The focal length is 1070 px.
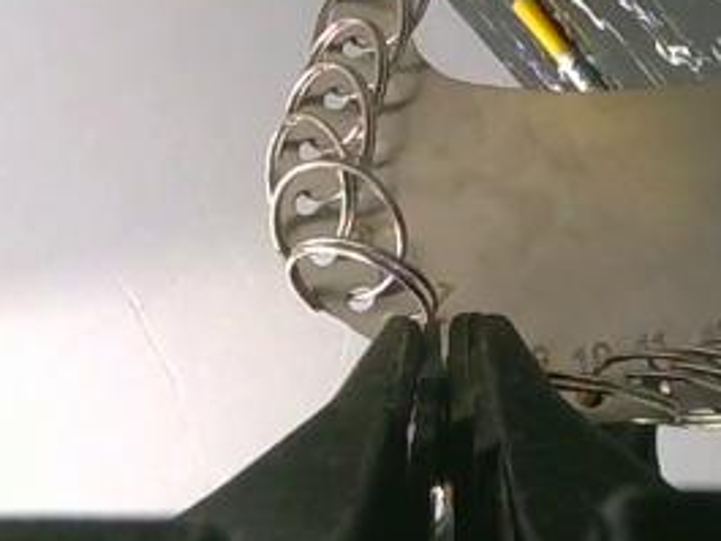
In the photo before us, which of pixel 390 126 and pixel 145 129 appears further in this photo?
pixel 145 129

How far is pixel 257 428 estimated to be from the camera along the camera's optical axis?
78.1 cm

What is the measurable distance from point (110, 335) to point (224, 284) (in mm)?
89

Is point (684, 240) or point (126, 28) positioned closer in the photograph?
point (684, 240)

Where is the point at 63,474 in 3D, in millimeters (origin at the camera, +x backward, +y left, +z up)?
(-789, 206, -142)

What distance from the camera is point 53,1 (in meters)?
0.84

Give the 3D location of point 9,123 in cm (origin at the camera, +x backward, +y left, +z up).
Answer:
(-82.7, 26.1, 11.1)

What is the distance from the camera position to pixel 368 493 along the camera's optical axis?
0.08 metres

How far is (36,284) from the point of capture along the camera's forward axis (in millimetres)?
809

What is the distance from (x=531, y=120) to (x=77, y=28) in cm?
73.0

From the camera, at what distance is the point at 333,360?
782 millimetres

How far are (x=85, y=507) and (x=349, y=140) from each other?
0.68 meters

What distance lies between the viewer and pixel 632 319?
0.505 feet

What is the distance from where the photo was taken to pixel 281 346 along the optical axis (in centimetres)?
78.7

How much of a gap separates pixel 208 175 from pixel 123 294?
0.11m

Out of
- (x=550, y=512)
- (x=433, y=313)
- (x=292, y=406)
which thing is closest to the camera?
(x=550, y=512)

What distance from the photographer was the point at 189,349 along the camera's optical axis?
79.3cm

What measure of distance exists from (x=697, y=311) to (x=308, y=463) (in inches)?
3.27

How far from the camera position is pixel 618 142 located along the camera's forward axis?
0.16 m

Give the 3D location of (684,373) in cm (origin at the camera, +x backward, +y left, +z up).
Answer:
(-15.0, -4.6, -1.5)

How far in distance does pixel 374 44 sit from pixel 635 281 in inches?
2.06

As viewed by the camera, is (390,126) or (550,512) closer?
(550,512)

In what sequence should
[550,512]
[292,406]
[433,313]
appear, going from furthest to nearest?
1. [292,406]
2. [433,313]
3. [550,512]
